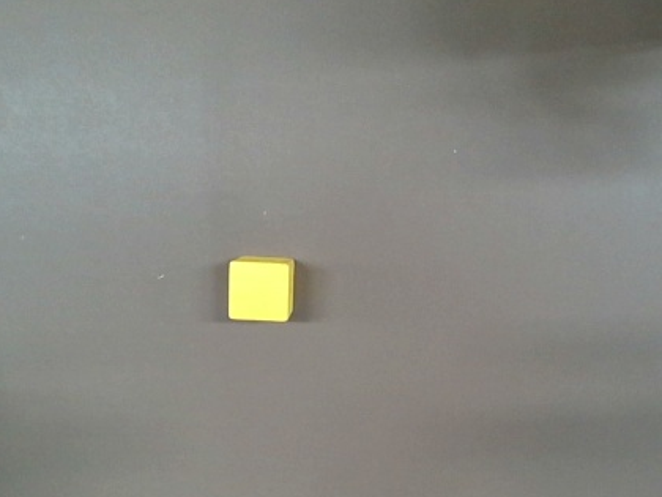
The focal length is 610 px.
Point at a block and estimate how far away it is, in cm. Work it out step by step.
Position in the image: (260, 287)
Endpoints: (227, 289), (295, 289)
Apparent size = 295 - 227 = 68 px
Real size ~ 5.7 cm
Depth = focal length * real size / apparent size = 610 * 5.7 / 68 = 51.1 cm
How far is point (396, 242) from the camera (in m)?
0.549
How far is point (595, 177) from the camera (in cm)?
53.3
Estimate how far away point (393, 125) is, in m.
0.528
